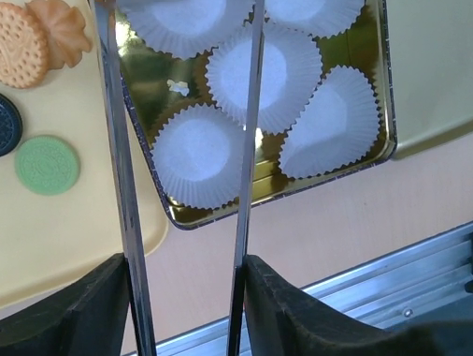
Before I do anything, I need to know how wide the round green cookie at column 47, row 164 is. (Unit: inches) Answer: approximately 1.7 inches
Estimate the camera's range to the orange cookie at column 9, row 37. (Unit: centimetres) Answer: approximately 21.9 centimetres
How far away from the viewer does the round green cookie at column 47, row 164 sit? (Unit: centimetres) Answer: approximately 26.3 centimetres
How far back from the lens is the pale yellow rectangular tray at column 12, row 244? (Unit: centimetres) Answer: approximately 28.7 centimetres
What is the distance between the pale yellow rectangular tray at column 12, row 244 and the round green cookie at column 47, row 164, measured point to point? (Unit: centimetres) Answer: approximately 7.4 centimetres
